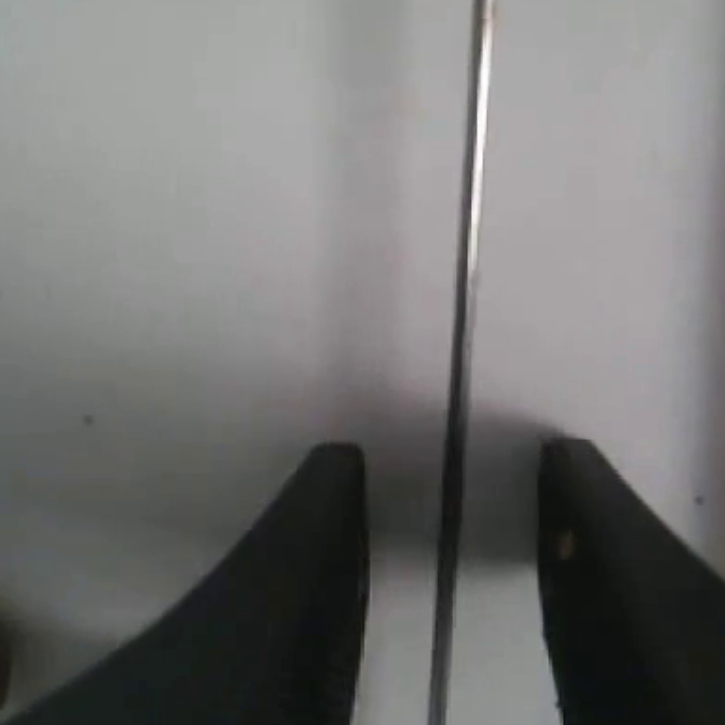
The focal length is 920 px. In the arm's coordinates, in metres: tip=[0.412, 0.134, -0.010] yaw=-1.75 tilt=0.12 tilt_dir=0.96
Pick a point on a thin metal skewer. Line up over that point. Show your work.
Thin metal skewer: at (449, 466)
Where the gripper would land: (457, 506)
Offset right in the picture ≈ -0.001 m
Offset up in the picture ≈ 0.006 m
Picture right, in the arm's axes = (cos(yaw), sin(yaw)) = (cos(-1.75), sin(-1.75)) = (-0.178, -0.984)
Picture up, in the arm's axes = (-sin(yaw), cos(yaw)) = (0.984, -0.178)
Move = offset right × picture right + offset up × picture up = -0.001 × (-0.178, -0.984) + 0.006 × (0.984, -0.178) = (0.006, 0.000) m
Target = tip + move = (0.412, 0.134) + (0.006, 0.000) = (0.418, 0.134) m
Length of the move = √(0.006² + 0.000²) = 0.006 m
Lined up before the move (within 0.02 m)? 0.006 < 0.02, so yes
